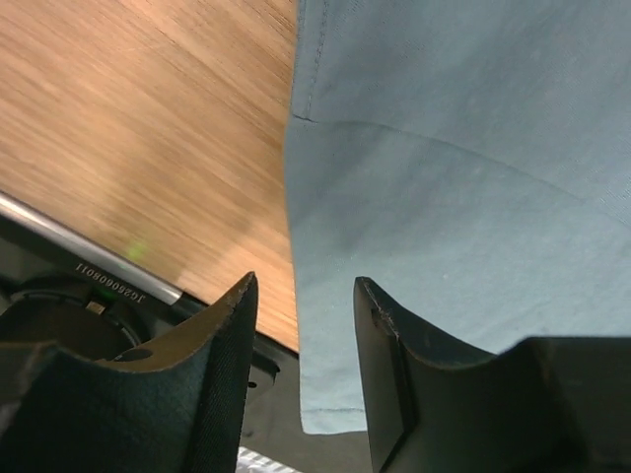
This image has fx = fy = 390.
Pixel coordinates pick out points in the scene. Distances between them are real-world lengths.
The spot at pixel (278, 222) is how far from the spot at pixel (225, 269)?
About 3.8 centimetres
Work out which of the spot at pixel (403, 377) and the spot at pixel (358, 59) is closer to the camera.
The spot at pixel (403, 377)
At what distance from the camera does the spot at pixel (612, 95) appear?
About 12.4 centimetres
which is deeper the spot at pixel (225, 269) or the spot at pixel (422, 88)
The spot at pixel (225, 269)
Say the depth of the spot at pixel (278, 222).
About 16.3 centimetres
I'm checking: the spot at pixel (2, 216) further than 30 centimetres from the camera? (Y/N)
N
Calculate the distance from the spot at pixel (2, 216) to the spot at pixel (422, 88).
About 18.3 centimetres
